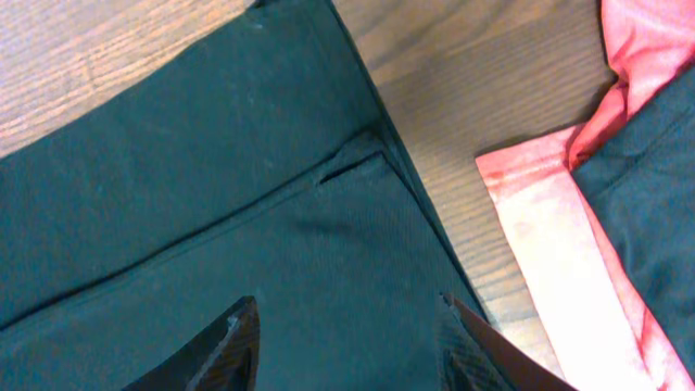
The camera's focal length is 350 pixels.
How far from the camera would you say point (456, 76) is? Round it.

Around 9 in

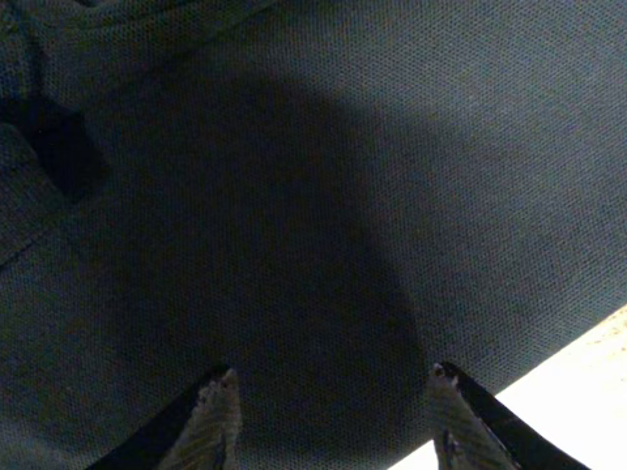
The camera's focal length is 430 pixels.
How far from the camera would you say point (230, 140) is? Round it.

Around 4 in

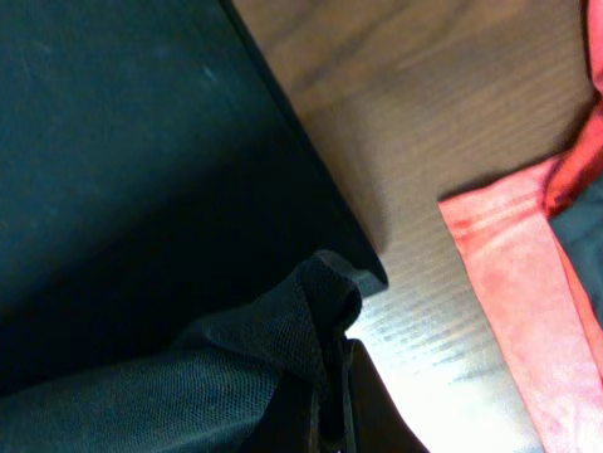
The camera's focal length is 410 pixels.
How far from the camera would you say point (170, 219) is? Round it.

Around 8 in

